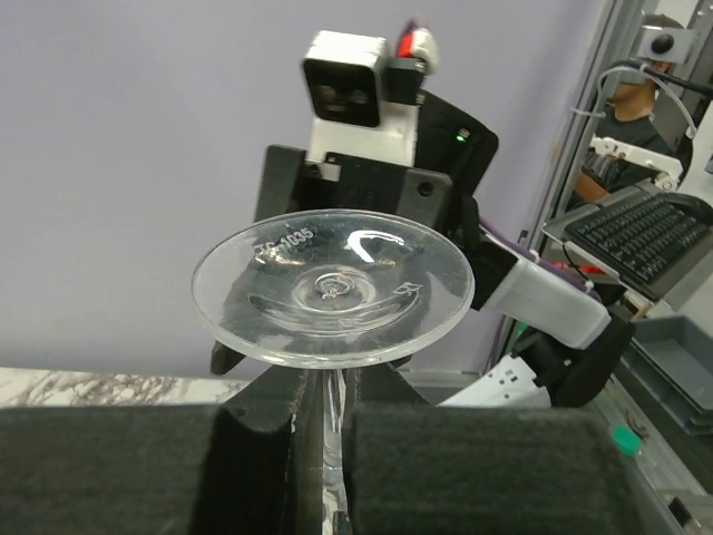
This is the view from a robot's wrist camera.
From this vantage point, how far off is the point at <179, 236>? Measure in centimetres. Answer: 67.3 centimetres
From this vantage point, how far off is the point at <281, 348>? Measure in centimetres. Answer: 8.8 centimetres
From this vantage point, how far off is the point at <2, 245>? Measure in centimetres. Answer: 66.1 centimetres
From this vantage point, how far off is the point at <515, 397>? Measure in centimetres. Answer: 50.2 centimetres
